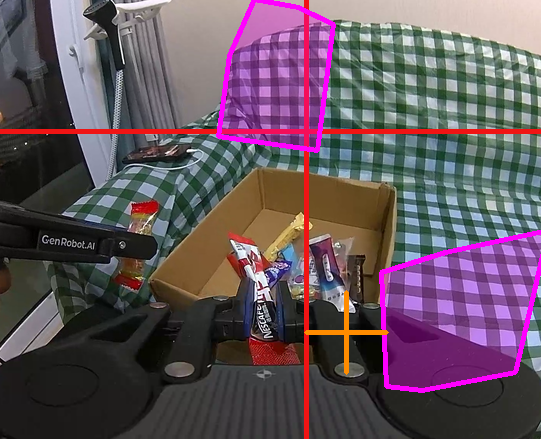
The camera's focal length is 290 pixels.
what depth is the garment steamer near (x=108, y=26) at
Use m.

Close to 0.641 metres.

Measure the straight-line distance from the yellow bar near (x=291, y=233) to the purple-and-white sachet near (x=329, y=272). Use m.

0.114 metres or so.

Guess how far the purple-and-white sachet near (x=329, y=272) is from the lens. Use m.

It's about 0.412 metres away.

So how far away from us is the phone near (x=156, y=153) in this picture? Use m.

About 0.609 metres.

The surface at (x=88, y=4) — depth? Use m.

I'd estimate 0.714 metres.

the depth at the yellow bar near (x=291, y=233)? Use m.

It's roughly 0.501 metres from the lens.

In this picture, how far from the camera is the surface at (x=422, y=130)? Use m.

It's 0.672 metres away.

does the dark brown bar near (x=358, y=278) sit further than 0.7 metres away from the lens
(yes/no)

No.

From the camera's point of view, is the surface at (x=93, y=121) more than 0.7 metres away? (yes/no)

Yes.

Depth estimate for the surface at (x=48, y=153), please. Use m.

Estimated at 1.024 metres.

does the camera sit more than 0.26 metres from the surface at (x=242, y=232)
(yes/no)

Yes.

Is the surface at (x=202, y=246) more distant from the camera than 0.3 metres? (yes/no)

Yes.

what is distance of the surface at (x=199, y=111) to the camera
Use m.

Its depth is about 1.154 metres.

